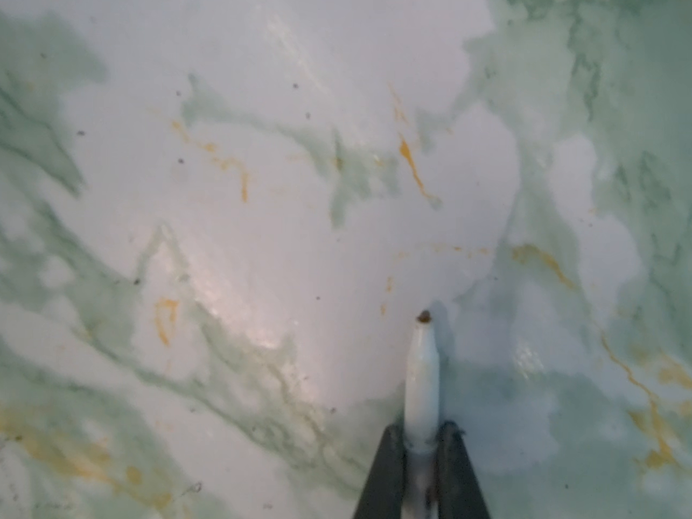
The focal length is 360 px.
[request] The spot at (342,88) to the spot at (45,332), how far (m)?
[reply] 0.095 m
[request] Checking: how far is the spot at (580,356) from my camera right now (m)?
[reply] 0.085 m
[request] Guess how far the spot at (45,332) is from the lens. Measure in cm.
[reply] 10.7 cm
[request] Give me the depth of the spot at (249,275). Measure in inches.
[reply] 3.7 in
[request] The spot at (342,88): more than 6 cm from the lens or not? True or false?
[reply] true
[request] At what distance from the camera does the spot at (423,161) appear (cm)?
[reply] 8.1 cm
